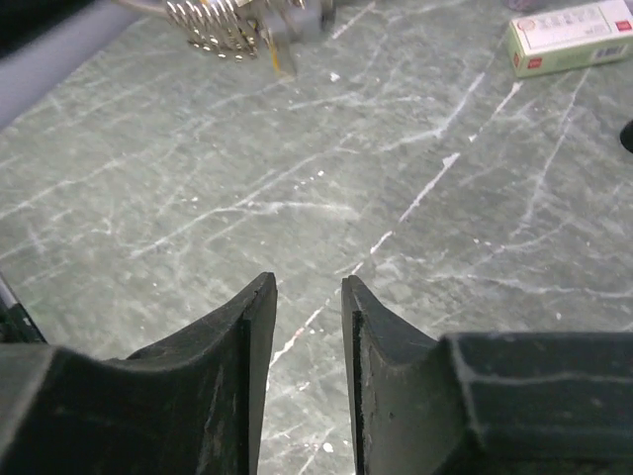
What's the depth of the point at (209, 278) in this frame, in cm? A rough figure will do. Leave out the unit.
40
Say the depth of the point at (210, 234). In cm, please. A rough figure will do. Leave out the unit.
42
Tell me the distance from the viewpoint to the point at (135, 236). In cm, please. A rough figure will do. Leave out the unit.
43
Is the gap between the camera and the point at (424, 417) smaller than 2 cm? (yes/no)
No
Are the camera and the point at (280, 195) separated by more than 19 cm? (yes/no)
Yes
